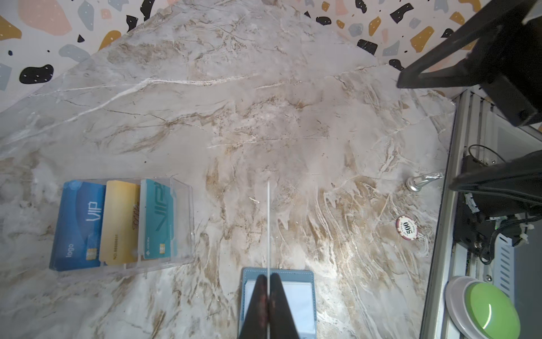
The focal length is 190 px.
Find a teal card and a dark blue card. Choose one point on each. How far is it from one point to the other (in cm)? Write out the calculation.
Teal card: pixel (158, 217), depth ≈ 24.1 cm
Dark blue card: pixel (78, 226), depth ≈ 20.0 cm
Difference across the image ≈ 6.1 cm
Depth difference = 24.1 − 20.0 = 4.1 cm
Distance = √(difference across the image² + depth difference²) = √(6.1² + 4.1²) = 7.3 cm
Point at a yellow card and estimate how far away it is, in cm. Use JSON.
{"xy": [120, 219], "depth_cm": 21.8}
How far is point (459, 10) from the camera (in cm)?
42.9
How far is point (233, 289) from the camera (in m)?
0.260
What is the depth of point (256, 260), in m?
0.277
